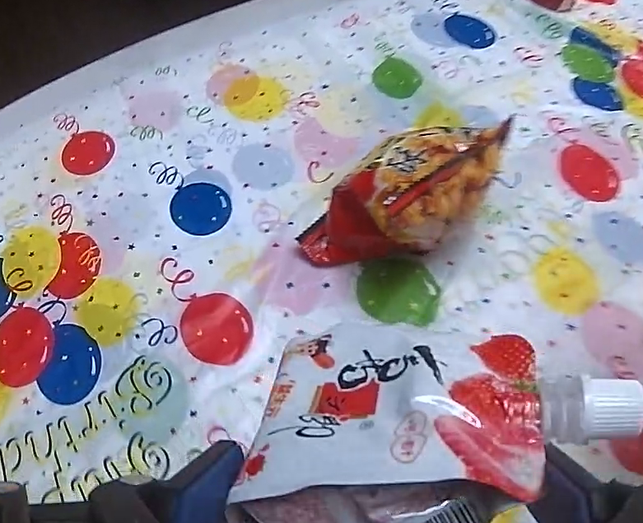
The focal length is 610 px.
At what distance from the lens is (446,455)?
0.378ft

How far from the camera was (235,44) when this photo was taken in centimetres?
48.0

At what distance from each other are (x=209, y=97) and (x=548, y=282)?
274mm

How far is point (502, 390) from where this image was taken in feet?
0.42

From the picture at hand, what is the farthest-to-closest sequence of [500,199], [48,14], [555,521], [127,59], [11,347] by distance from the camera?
[48,14], [127,59], [500,199], [11,347], [555,521]

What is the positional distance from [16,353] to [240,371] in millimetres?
139

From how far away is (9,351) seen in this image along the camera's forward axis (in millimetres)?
327

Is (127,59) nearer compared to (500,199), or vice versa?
(500,199)

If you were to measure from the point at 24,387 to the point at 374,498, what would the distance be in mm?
266

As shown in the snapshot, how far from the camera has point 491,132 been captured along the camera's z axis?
0.32 m

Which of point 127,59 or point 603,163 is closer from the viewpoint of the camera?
point 603,163

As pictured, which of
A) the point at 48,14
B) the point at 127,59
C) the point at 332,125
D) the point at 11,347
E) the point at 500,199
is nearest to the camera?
the point at 11,347

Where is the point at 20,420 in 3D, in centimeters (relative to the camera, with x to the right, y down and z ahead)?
(-16.8, 8.3, 30.2)

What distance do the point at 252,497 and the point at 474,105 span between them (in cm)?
36.5

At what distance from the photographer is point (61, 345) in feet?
1.08

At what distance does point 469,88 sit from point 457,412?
35.7 centimetres

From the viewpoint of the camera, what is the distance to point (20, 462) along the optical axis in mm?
288

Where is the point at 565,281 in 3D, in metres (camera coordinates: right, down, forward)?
(0.140, 0.010, 0.334)

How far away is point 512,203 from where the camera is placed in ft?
1.21

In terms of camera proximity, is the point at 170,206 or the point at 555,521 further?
the point at 170,206

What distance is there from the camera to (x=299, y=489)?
117 millimetres

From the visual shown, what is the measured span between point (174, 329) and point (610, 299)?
0.25m

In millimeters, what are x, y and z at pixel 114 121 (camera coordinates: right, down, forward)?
(-156, -105, 433)
